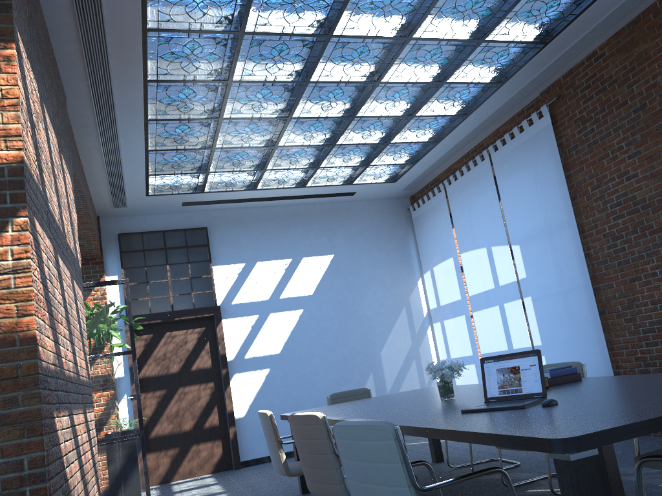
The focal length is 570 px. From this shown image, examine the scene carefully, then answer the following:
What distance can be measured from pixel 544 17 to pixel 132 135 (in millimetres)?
4318

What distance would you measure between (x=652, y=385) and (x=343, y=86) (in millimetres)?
4165

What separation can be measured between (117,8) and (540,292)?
217 inches

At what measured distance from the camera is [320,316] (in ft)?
30.6

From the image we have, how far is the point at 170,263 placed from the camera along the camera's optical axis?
28.7 feet

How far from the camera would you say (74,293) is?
4.24m

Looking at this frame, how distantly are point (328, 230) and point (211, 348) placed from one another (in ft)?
9.01

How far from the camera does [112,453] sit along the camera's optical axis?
5.65 metres

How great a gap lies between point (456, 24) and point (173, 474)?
22.6ft

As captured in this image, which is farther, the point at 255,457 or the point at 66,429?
the point at 255,457

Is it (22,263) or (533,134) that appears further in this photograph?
(533,134)

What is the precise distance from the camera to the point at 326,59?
212 inches

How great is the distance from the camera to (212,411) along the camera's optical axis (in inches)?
337

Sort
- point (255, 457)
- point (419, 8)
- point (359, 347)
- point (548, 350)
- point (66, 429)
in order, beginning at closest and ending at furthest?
point (66, 429) → point (419, 8) → point (548, 350) → point (255, 457) → point (359, 347)

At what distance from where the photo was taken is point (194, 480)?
316 inches

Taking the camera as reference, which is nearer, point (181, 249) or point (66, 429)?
point (66, 429)

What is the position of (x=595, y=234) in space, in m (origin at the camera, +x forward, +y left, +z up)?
(6.25, -2.88, 0.40)

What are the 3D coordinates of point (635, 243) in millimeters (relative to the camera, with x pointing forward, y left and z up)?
(5759, -3058, 279)

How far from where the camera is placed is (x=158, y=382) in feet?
27.7

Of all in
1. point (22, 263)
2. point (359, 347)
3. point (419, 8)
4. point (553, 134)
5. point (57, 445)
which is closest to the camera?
point (22, 263)

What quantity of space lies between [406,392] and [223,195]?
4.21 metres

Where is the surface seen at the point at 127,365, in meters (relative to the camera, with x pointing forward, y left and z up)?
(5.86, 2.09, -0.97)

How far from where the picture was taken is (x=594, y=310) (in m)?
6.27
